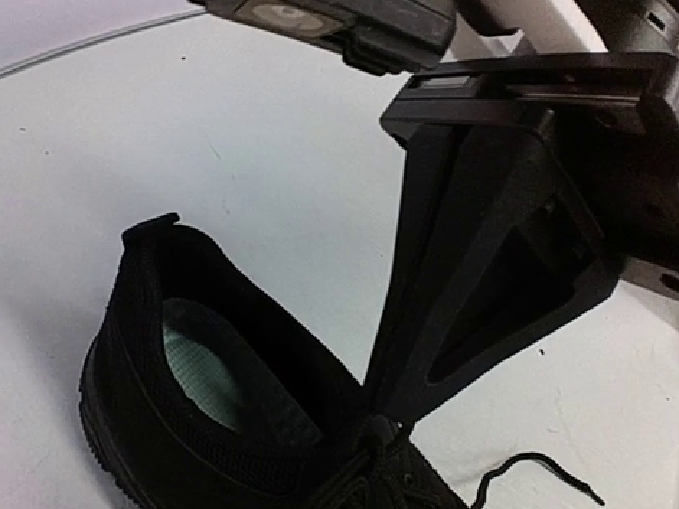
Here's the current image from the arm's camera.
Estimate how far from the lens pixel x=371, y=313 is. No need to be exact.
Pixel x=371, y=313 sits about 0.32 m away.
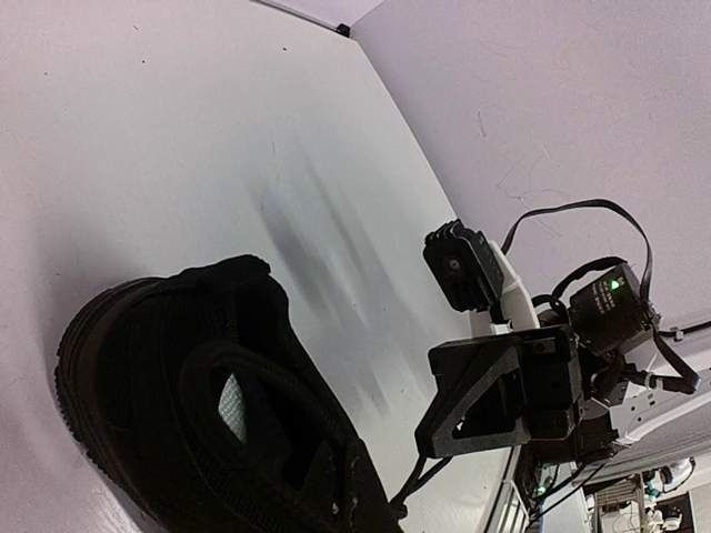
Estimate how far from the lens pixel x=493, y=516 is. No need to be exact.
Pixel x=493, y=516 sits about 0.36 m away.
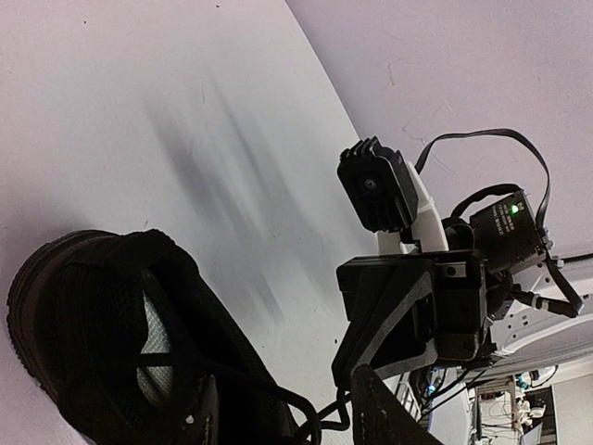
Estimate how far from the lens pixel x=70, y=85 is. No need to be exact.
Pixel x=70, y=85 sits about 0.18 m away.
